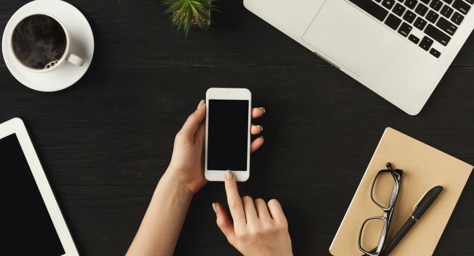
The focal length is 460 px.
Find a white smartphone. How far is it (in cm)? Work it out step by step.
Location: (227, 133)
Opposite edges: (223, 180), (228, 88)
Size in the image = √((228 - 223)² + (180 - 88)²) = 92 px
Actual size ≈ 12.8 cm
Depth = focal length × actual size / size in the image = 460 × 12.8 / 92 = 64.0 cm
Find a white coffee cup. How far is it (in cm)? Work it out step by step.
Location: (55, 63)
Opposite edges: (10, 32), (83, 63)
Size in the image = √((83 - 10)² + (63 - 32)²) = 79 px
Actual size ≈ 10.2 cm
Depth = focal length × actual size / size in the image = 460 × 10.2 / 79 = 59.4 cm
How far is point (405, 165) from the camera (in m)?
0.649
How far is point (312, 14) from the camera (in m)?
0.626
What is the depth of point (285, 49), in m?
0.652
